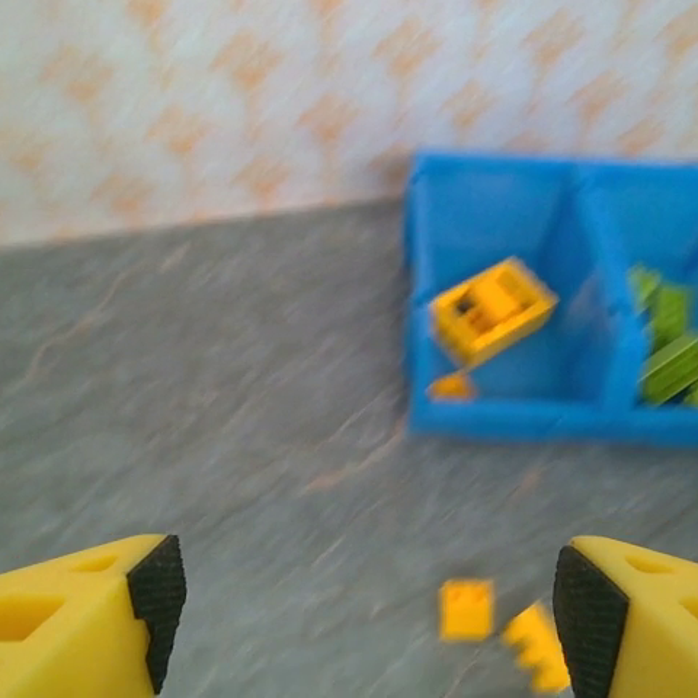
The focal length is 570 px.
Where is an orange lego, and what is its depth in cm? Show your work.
Position in the image: (467, 599)
Opposite edges: (441, 610), (493, 610)
Apparent size = 493 − 441 = 52 px
Physical size ≈ 3.5 cm
Distance from the camera = focal length × physical size ÷ apparent size = 570 × 3.5 ÷ 52 = 38.4 cm
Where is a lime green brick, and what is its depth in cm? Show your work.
Position in the image: (678, 364)
Opposite edges: (661, 348), (687, 386)
Apparent size = √((687 − 661)² + (386 − 348)²) = 46 px
Physical size ≈ 3.9 cm
Distance from the camera = focal length × physical size ÷ apparent size = 570 × 3.9 ÷ 46 = 48.3 cm
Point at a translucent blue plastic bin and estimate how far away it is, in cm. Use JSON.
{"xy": [580, 221], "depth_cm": 48.2}
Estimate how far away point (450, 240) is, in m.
0.584
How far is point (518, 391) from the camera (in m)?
0.501
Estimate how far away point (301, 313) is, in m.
0.545
